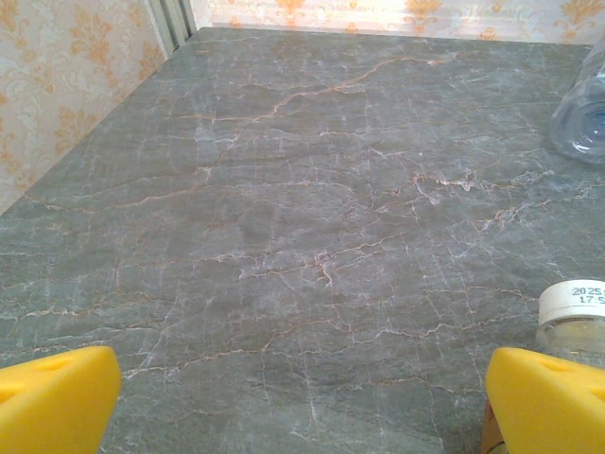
**Question:** Estimate the distance between the camera and the white-capped bottle near 576,316. I need it in centimetres. Roughly is fine. Spell it out.
**Answer:** thirteen centimetres

**Question:** Report the point-to-point distance between the point at 316,408 and the white-capped bottle near 576,316. I need it in centimetres. Roughly is fine. Spell it out.
**Answer:** ten centimetres

**Question:** In this picture, how far from the camera is the point at 316,408? I need it in centimetres. Roughly is fine. Spell it out.
**Answer:** sixteen centimetres

**Question:** What depth would a depth sensor at the camera report for the point at 64,266? I need it in centimetres. Roughly is fine. Spell it out.
**Answer:** twenty-two centimetres

**Question:** Compare the depth of the point at 377,237 and the point at 110,133; which is closer to the camera?
**Answer:** the point at 377,237

**Question:** Ranking the point at 302,125 and the point at 506,183 by distance from the camera, which comes out farther?
**Answer:** the point at 302,125

**Question:** Does the gap between the lens and the point at 453,390 exceed 30 centimetres? Return a boolean.
**Answer:** false

